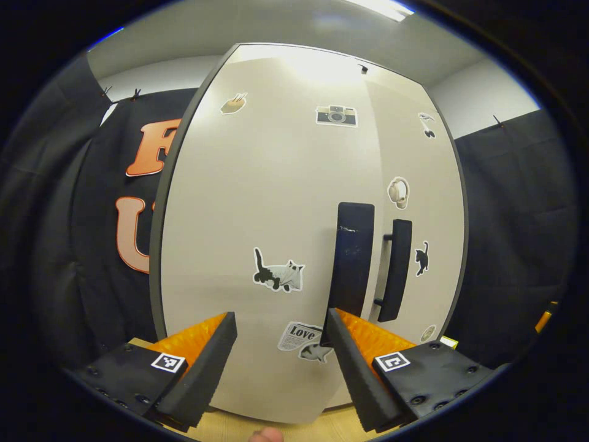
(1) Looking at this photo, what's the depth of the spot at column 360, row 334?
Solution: The camera is 10.4 centimetres from the spot at column 360, row 334.
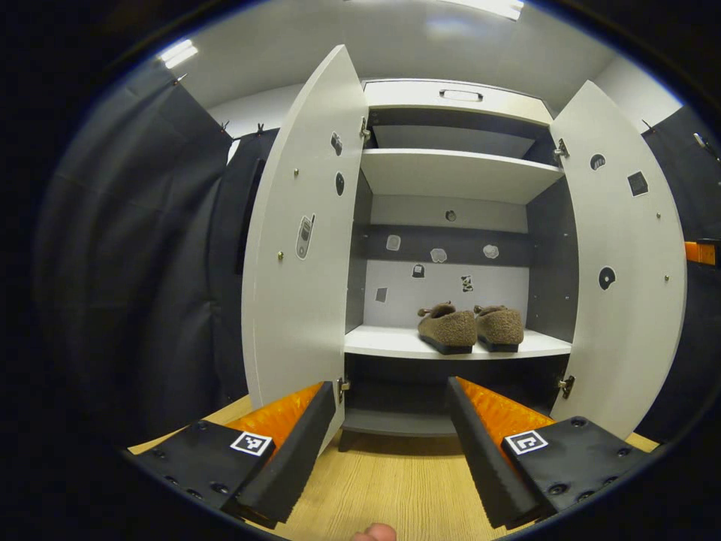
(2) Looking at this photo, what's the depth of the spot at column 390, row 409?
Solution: The camera is 45.8 centimetres from the spot at column 390, row 409.
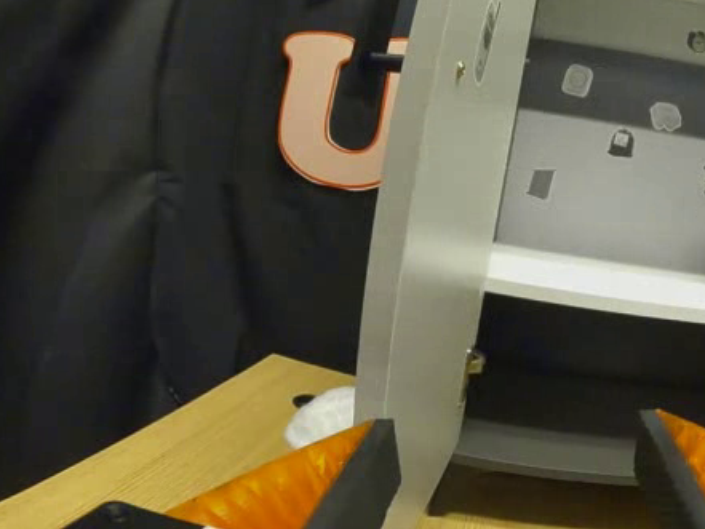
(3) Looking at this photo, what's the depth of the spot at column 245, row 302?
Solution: The camera is 109.2 centimetres from the spot at column 245, row 302.
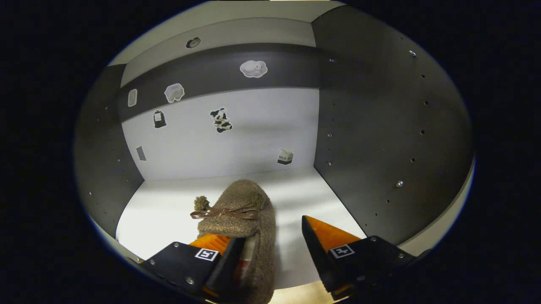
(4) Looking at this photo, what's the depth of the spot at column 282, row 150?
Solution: The camera is 31.7 centimetres from the spot at column 282, row 150.
